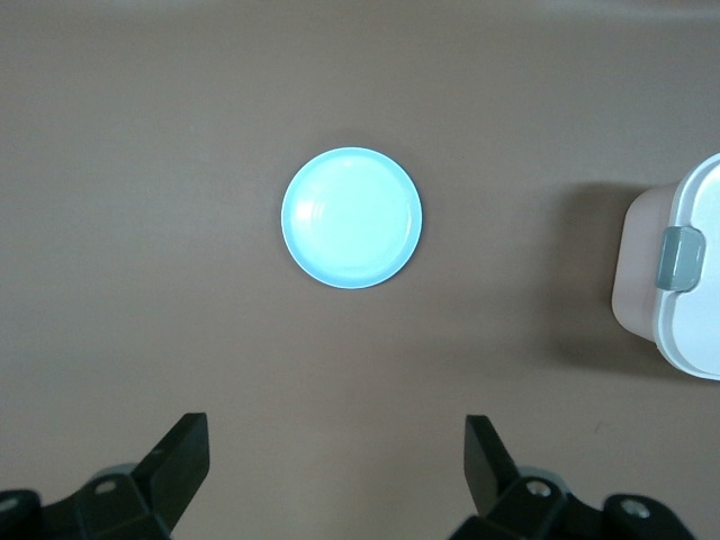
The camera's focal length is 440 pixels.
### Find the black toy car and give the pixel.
Not in the image.

